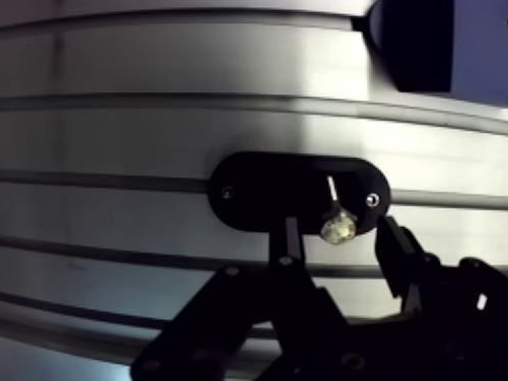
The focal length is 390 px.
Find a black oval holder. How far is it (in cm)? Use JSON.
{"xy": [270, 187], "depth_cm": 21.4}
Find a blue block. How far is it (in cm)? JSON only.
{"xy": [493, 62], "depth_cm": 13.9}
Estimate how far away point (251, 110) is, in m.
0.216
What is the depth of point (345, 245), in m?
0.235
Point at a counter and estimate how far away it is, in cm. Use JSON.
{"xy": [97, 132], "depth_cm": 21.9}
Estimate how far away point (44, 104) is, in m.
0.218
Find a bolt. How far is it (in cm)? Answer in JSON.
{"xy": [338, 228], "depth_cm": 18.0}
